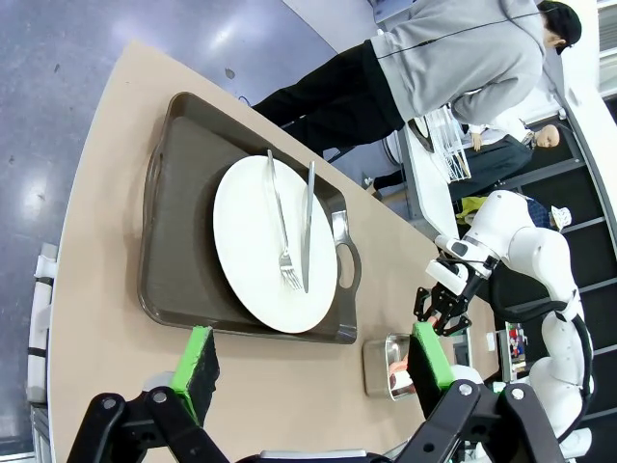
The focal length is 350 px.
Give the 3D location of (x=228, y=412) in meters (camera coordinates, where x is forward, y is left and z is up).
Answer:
(0.361, 0.092, -0.202)

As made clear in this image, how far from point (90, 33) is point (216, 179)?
53.87 inches

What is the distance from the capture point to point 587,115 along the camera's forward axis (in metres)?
3.07

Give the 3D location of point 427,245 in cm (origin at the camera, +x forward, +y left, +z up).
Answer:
(113.3, -40.5, -2.9)

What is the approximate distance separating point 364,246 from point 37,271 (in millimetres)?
988

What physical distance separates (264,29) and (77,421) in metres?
2.72

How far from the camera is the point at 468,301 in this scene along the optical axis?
1.980 feet

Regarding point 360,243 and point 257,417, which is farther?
point 360,243

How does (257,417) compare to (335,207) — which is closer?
(257,417)

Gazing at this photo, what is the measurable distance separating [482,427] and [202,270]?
34.8cm

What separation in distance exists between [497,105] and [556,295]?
75.1 cm

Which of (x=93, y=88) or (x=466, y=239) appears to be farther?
(x=93, y=88)

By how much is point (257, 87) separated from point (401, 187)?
1.48 meters

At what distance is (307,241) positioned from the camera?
1.786ft

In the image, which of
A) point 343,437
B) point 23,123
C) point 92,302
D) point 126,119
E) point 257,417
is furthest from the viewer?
point 23,123

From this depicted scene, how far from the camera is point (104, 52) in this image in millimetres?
1197

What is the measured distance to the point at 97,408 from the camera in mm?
84

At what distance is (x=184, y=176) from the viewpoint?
403 millimetres

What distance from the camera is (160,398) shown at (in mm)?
94

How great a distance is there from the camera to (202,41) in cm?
173.1

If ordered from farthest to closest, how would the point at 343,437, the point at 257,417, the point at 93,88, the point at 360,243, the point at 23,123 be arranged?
1. the point at 93,88
2. the point at 23,123
3. the point at 360,243
4. the point at 343,437
5. the point at 257,417

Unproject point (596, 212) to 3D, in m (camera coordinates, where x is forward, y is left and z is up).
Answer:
(3.449, -3.774, 0.316)

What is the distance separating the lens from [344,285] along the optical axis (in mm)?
644
